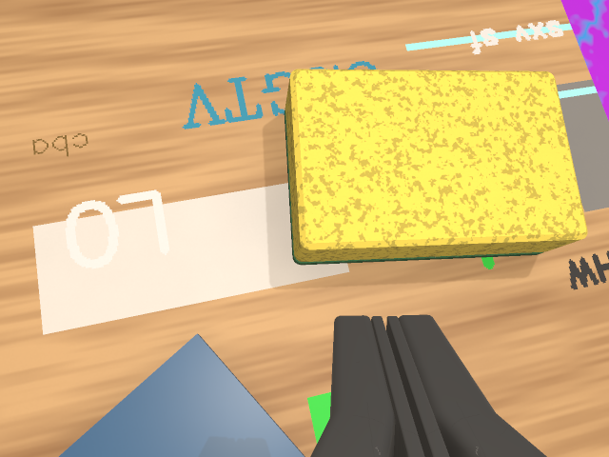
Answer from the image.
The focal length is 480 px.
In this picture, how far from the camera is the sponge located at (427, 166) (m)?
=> approximately 0.184 m
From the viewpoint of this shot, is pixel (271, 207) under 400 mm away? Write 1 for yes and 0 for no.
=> 1
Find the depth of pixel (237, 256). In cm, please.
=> approximately 20.0 cm
